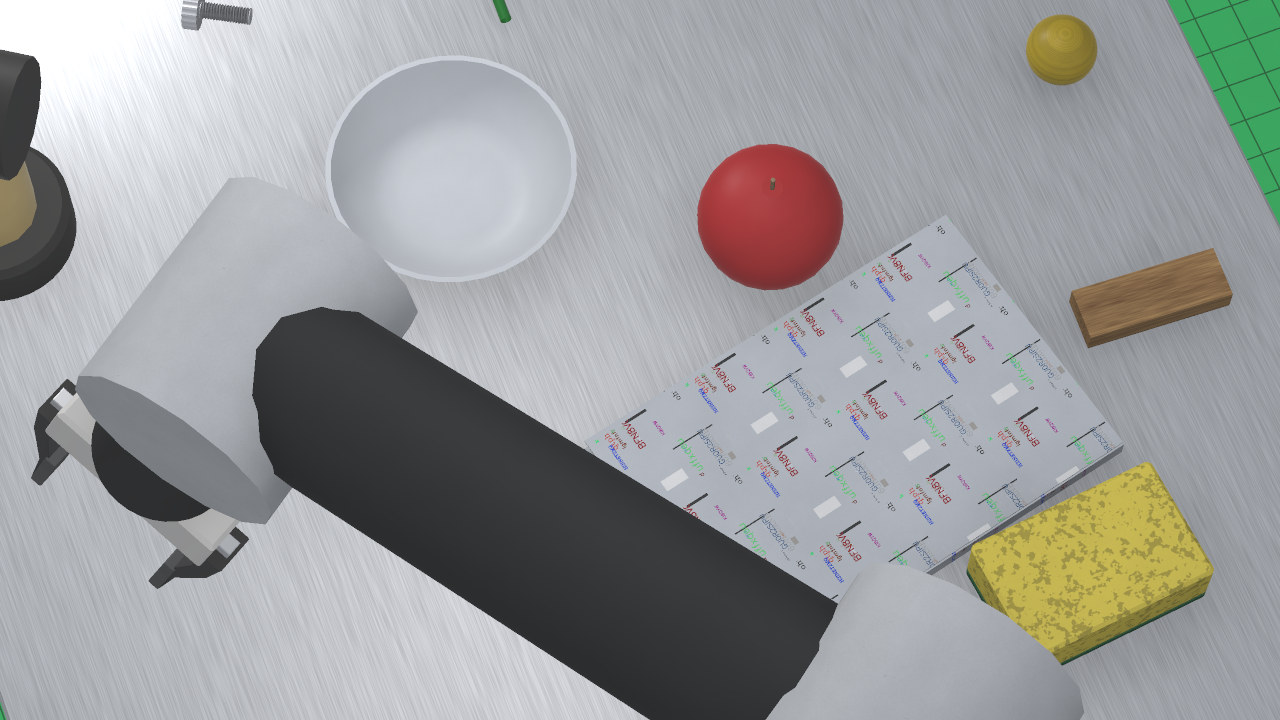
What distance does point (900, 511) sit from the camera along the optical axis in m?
2.150

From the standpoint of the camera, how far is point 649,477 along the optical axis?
2157 millimetres

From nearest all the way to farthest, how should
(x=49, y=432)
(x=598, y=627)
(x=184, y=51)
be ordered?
(x=598, y=627), (x=49, y=432), (x=184, y=51)

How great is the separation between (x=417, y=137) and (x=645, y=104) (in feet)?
0.424

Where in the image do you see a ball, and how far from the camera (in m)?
[1061, 49], 2.230 m

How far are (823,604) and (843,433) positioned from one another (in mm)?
550

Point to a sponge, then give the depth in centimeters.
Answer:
(1093,565), 211.1 centimeters

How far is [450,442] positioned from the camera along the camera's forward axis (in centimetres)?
169.7

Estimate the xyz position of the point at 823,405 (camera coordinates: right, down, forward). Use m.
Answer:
(0.099, 0.025, 2.174)

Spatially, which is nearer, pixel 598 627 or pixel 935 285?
pixel 598 627

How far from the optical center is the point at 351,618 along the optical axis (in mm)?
2138

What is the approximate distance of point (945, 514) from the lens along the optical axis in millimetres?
2149

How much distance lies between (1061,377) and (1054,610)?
146 mm

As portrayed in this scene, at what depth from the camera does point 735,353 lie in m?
2.186

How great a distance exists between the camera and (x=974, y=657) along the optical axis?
1.565m

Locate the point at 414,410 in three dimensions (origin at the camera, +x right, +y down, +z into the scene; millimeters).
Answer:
(-96, 21, 1712)

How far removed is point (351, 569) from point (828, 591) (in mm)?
255

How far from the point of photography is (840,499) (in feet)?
7.063

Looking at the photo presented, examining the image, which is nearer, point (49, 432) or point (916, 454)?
point (49, 432)
